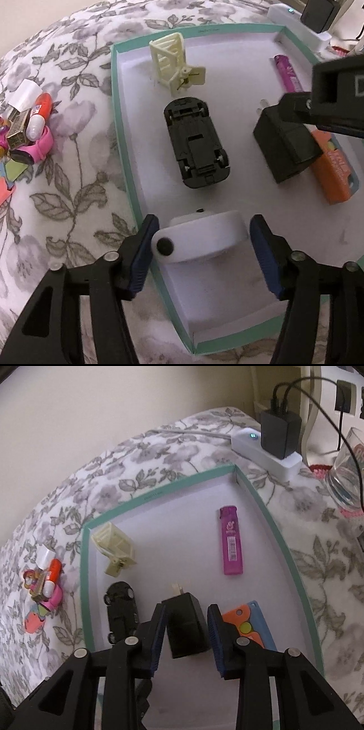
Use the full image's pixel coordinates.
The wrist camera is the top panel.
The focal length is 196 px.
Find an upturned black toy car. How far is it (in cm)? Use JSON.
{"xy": [196, 147], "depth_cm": 13.4}
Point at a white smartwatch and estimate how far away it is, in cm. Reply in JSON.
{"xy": [201, 243], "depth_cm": 9.5}
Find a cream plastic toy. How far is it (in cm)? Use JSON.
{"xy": [172, 58], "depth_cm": 13.8}
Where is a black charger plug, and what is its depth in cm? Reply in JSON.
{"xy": [287, 144], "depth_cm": 12.4}
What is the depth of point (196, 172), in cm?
12.9
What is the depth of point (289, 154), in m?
0.124
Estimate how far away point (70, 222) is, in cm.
13.7
